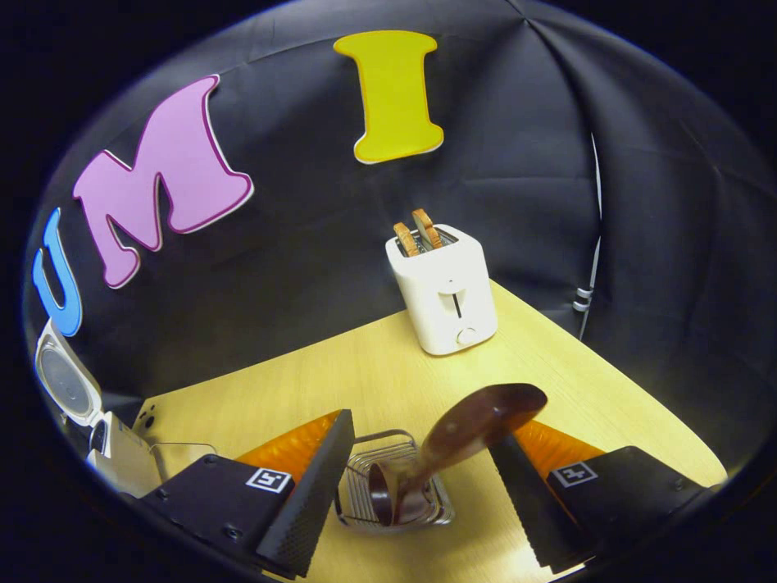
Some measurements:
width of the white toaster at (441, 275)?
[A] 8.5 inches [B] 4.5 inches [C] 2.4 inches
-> B
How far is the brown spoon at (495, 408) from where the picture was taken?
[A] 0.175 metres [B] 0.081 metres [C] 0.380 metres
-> B
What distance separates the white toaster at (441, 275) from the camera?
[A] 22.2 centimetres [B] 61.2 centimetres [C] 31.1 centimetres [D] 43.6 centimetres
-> C
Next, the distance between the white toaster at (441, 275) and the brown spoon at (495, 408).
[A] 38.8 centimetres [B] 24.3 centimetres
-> B
